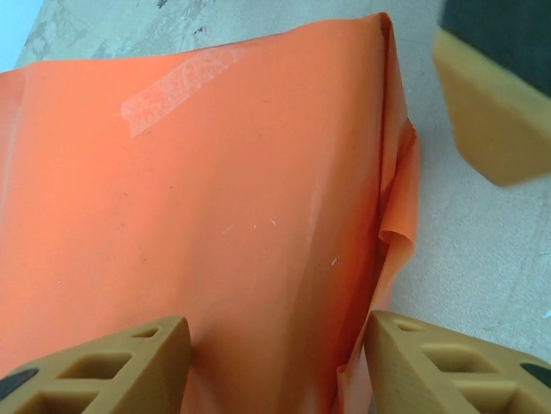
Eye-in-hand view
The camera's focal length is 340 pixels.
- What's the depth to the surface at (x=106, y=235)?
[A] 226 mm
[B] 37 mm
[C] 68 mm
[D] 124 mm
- [D] 124 mm
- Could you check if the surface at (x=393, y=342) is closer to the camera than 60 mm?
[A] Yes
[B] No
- [B] No
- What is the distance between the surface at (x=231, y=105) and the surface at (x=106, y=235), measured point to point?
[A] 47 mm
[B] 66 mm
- [B] 66 mm
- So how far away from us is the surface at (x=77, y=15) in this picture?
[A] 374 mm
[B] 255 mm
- [A] 374 mm
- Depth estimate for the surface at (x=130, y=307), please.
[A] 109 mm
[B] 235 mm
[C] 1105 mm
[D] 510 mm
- [A] 109 mm
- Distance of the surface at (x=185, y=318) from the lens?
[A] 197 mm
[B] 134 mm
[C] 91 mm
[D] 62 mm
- [C] 91 mm
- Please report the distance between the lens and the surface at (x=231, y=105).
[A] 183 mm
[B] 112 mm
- [B] 112 mm
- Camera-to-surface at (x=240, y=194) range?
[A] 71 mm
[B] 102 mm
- [B] 102 mm
